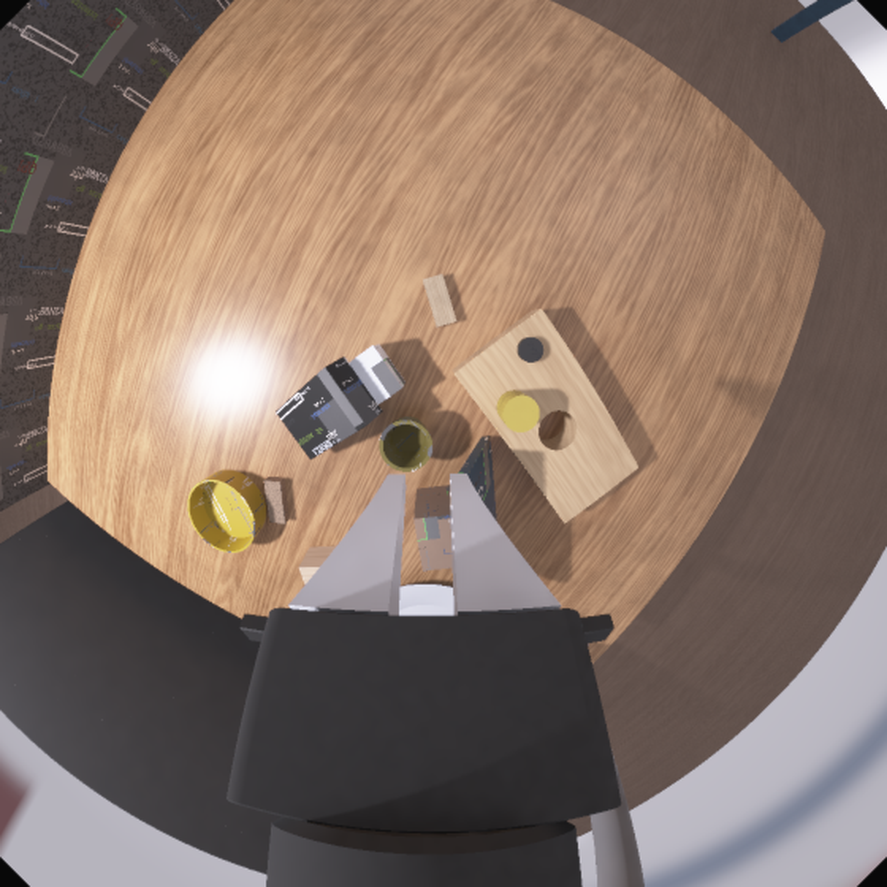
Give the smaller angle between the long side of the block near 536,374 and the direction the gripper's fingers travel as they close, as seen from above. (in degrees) 52 degrees
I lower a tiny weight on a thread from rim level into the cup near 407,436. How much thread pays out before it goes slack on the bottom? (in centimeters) 4.0 centimeters
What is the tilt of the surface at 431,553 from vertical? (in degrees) 90 degrees
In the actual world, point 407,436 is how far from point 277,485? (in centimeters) 17.4 centimeters
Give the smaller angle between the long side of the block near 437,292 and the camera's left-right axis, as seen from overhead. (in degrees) 74 degrees
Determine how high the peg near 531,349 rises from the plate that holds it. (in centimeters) 0.9 centimeters
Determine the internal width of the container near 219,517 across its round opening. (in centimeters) 9.9 centimeters
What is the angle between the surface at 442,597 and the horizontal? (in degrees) 15 degrees
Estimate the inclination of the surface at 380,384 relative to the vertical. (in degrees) 90 degrees
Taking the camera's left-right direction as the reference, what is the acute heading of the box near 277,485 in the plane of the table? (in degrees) 88 degrees
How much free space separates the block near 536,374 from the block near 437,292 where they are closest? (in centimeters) 4.0 centimeters
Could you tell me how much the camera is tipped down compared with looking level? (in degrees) 74 degrees
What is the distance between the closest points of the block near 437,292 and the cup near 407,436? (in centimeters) 10.3 centimeters
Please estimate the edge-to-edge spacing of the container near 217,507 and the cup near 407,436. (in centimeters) 18.2 centimeters
